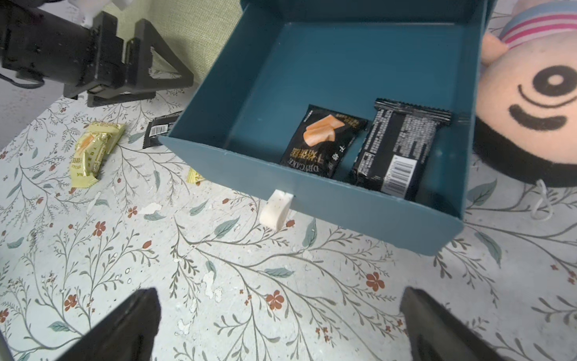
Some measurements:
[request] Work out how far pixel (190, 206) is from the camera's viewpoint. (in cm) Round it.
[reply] I'd say 32 centimeters.
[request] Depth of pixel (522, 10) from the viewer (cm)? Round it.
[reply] I'd estimate 26 centimeters.
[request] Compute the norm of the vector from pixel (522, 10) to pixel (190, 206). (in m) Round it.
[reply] The distance is about 0.40 meters.
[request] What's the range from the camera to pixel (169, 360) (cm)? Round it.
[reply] It's roughly 25 centimeters from the lens.
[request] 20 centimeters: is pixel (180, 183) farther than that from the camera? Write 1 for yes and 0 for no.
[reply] 1
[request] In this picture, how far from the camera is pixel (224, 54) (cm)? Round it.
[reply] 22 centimeters from the camera.
